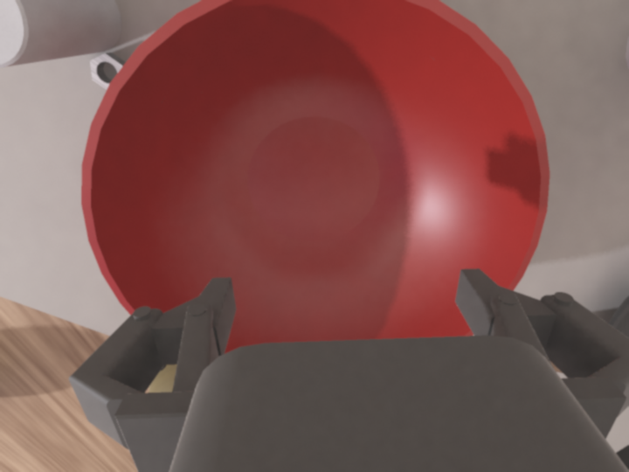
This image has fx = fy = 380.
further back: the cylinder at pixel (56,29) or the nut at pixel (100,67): nut
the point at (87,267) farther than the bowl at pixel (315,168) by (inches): 1.1
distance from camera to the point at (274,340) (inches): 7.6
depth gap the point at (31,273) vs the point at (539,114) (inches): 1.3
